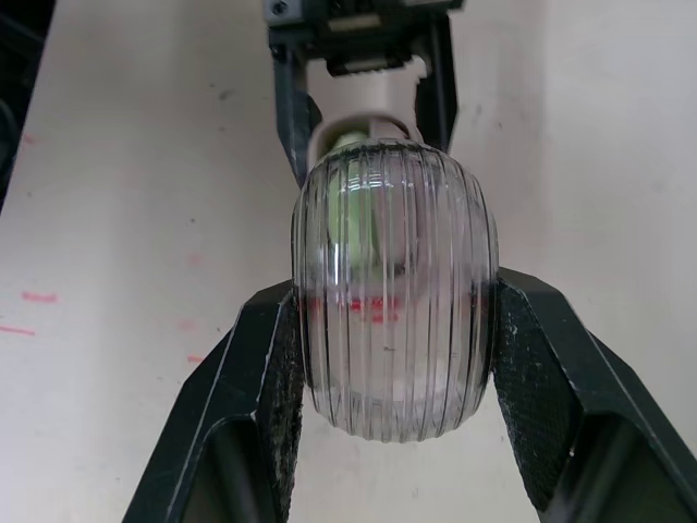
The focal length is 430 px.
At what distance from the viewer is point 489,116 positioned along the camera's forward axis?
0.730ft

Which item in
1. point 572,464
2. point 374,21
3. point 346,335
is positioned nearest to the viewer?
point 572,464

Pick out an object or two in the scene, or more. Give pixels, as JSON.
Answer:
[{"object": "clear ribbed lid", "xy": [394, 359]}]

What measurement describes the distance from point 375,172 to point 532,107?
17.6 centimetres

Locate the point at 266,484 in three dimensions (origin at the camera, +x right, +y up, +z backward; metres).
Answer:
(-0.013, -0.034, -0.065)

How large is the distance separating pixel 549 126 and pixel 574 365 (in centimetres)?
19.6

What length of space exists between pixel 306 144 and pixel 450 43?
6.6 centimetres

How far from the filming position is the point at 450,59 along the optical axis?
0.161 m

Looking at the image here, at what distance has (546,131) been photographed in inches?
8.77

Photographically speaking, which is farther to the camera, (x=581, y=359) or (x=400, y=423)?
(x=400, y=423)

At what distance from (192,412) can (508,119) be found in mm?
216

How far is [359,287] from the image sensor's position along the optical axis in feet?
0.266

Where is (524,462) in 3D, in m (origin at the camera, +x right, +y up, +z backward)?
(0.031, -0.036, -0.076)

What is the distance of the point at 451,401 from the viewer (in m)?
0.087

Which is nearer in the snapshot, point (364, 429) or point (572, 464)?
point (572, 464)

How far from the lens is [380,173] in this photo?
0.285 ft

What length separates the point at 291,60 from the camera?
167 millimetres

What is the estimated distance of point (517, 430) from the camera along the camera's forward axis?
78 mm
